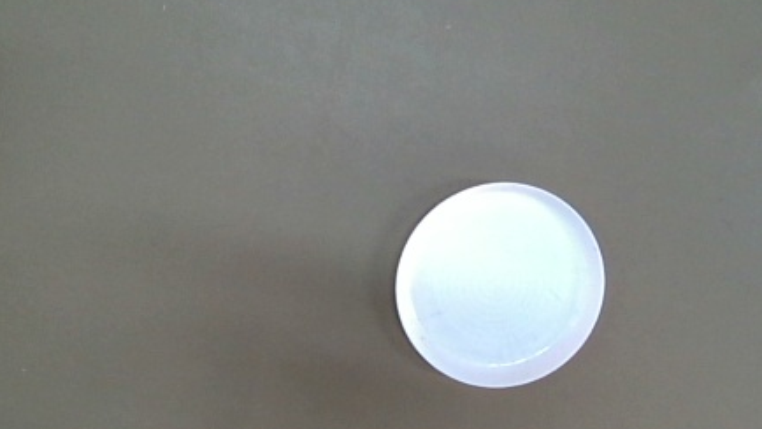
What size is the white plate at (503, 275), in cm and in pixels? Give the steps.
Physical size ≈ 18.3 cm
Edges: (395, 285), (603, 285)
Apparent size = 603 - 395 = 208 px
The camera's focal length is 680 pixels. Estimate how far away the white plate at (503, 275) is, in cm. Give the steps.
Distance = focal length * physical size / apparent size = 680 * 18.3 / 208 = 59.8 cm
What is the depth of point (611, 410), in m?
0.640
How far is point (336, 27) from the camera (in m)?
0.575
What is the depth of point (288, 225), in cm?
60.6
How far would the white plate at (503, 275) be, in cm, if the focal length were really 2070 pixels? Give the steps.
Distance = focal length * physical size / apparent size = 2070 * 18.3 / 208 = 182.1 cm
